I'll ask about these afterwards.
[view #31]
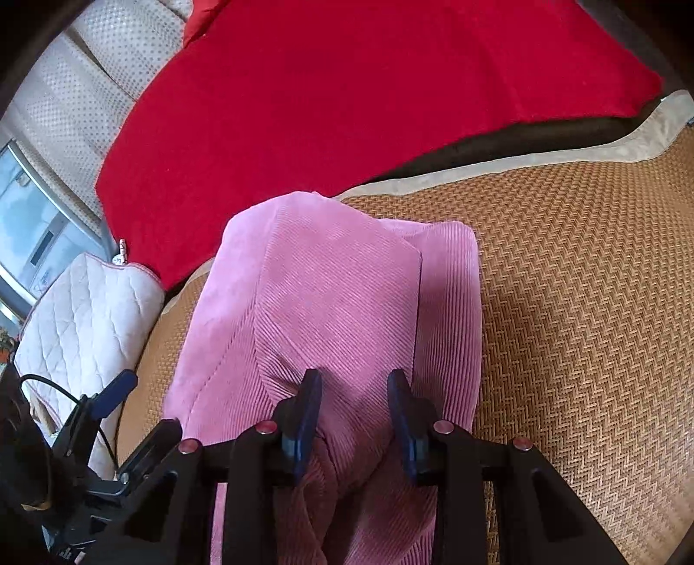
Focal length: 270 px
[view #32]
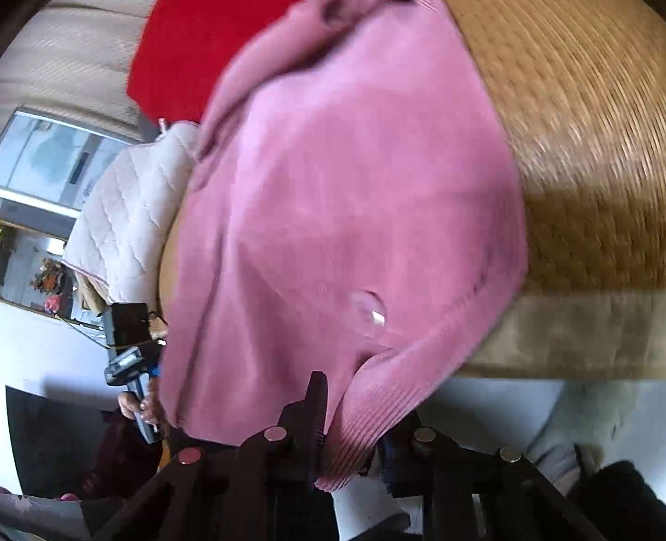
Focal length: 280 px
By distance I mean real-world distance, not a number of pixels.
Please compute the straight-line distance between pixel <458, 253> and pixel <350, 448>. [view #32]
82 millimeters
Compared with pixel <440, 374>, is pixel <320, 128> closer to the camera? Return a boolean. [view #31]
false
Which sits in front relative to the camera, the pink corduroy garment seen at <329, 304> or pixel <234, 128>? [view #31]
the pink corduroy garment seen at <329, 304>
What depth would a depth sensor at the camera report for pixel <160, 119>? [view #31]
377 millimeters
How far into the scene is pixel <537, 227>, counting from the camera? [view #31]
174 millimeters
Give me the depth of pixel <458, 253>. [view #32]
100 millimeters
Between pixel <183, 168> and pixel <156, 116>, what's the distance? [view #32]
301 millimeters
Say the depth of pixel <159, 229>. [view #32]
575 millimeters
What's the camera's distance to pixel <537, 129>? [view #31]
214 millimeters
